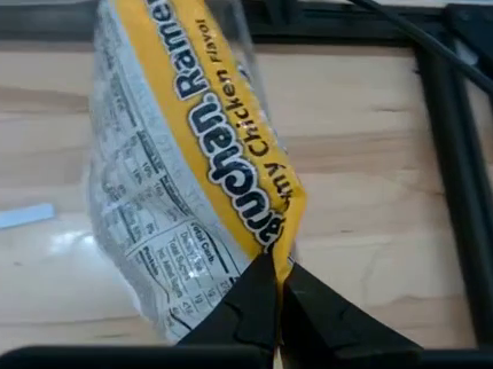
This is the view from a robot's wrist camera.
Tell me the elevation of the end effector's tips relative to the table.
about 117 millimetres
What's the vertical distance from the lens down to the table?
about 225 millimetres
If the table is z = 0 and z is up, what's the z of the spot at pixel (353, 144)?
about 0 millimetres
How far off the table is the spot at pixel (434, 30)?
about 17 millimetres
